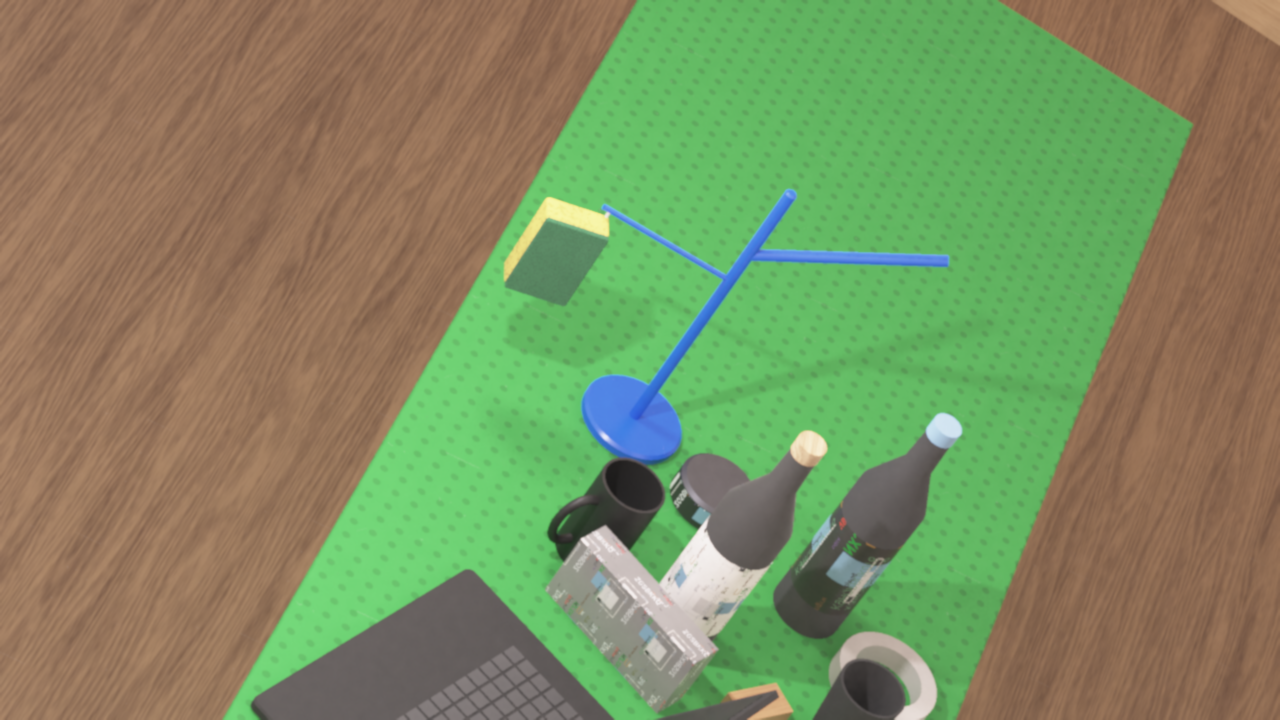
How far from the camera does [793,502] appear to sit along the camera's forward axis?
4.816m

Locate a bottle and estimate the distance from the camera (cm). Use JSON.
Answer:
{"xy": [862, 536], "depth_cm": 494.6}

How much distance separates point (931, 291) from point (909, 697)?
606 millimetres

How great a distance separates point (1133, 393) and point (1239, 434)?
173 millimetres

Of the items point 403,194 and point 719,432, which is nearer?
point 719,432

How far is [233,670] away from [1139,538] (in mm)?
1486

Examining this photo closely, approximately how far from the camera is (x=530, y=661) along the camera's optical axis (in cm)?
483.1

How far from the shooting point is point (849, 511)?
495.0cm

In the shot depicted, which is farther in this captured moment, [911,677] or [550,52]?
[550,52]

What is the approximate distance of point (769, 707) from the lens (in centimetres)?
492.8

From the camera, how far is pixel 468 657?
15.738 ft

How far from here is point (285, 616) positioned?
474.0cm

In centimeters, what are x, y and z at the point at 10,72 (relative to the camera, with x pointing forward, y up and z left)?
(642.1, 36.9, 80.8)

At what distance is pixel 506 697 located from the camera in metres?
4.785

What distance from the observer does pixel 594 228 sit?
16.068ft

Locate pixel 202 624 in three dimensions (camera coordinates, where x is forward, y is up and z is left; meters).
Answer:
(5.952, -0.315, 0.520)

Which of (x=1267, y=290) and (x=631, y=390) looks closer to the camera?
(x=631, y=390)

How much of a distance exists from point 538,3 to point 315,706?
8.141 feet
